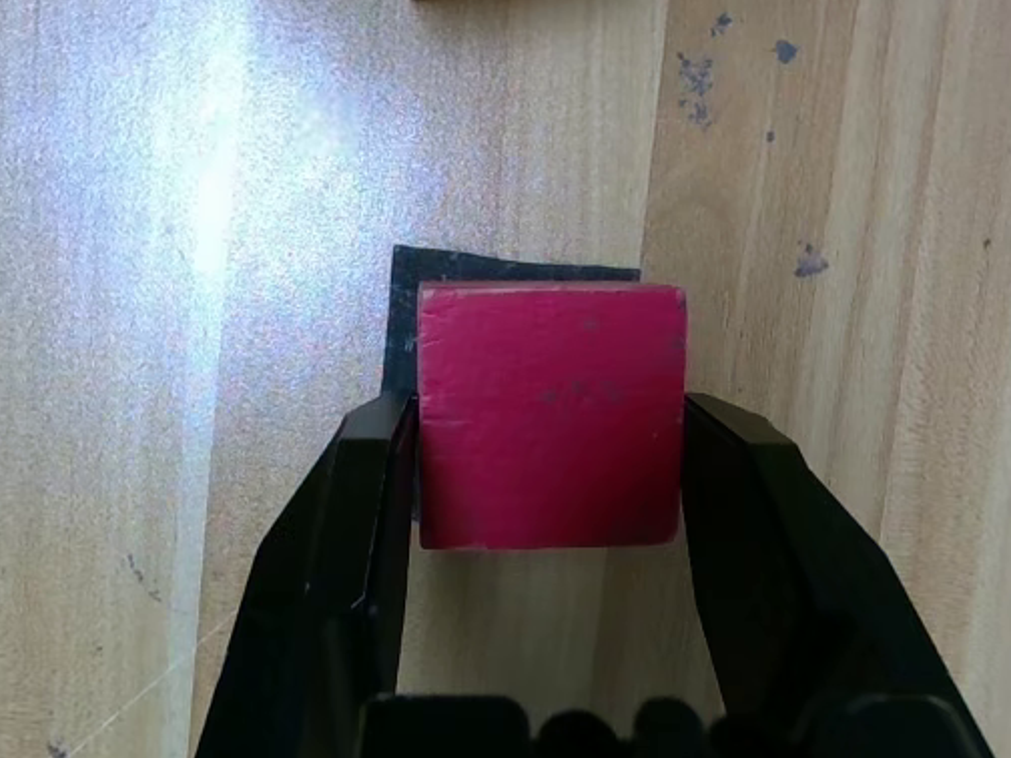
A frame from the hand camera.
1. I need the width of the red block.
1.5 inches
